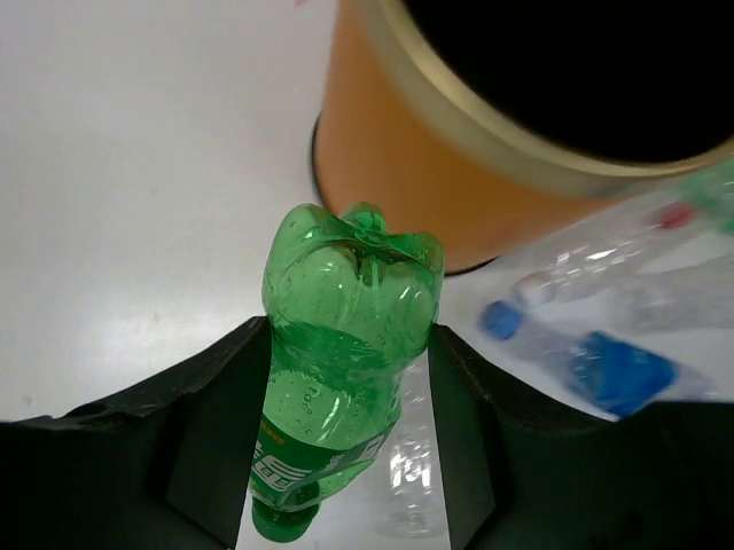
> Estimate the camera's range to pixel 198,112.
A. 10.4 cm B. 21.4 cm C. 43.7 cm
C.
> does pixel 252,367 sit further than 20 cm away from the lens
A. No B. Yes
A.
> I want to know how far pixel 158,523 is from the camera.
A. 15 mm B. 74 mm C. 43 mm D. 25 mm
B.
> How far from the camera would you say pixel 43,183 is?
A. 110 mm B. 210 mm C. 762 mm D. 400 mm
D.
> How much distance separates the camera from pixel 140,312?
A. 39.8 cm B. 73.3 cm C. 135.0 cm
A.
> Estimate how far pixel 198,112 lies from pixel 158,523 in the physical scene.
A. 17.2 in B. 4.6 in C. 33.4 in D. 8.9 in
A.
